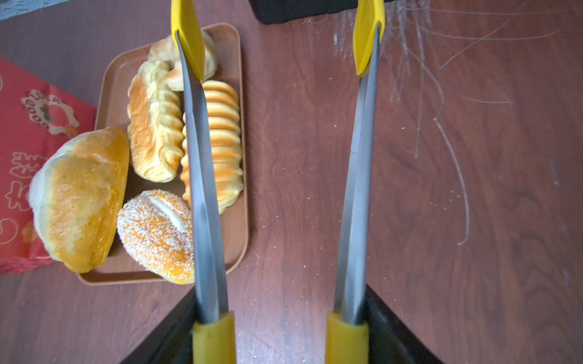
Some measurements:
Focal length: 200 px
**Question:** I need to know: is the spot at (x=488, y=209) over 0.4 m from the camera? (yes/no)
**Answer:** no

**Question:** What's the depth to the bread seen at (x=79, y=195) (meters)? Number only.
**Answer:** 0.185

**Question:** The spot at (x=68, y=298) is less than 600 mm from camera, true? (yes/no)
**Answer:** yes

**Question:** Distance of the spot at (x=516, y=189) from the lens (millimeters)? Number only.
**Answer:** 180

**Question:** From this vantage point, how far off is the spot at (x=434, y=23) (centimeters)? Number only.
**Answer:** 23.1

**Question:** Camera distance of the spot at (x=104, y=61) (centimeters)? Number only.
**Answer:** 33.2

